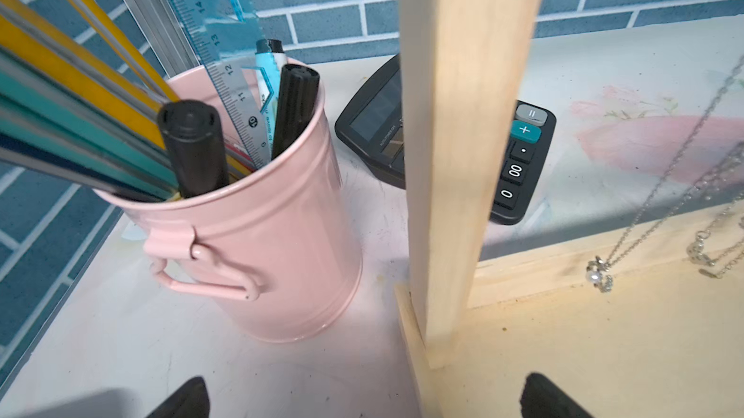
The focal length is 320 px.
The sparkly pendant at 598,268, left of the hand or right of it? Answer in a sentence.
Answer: In the photo, the sparkly pendant at 598,268 is found to the right of the gripper.
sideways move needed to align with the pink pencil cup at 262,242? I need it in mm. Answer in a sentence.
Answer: The left-right offset of the pink pencil cup at 262,242 with respect to the end effector is 40 mm to the left.
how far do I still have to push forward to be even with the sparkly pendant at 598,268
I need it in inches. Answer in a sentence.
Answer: The forward distance from the fingertips along the approach axis to the sparkly pendant at 598,268 is 2.8 in.
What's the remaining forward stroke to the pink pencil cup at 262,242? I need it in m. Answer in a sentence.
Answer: The along-axis distance from the fingertips to the pink pencil cup at 262,242 works out to 0.041 m.
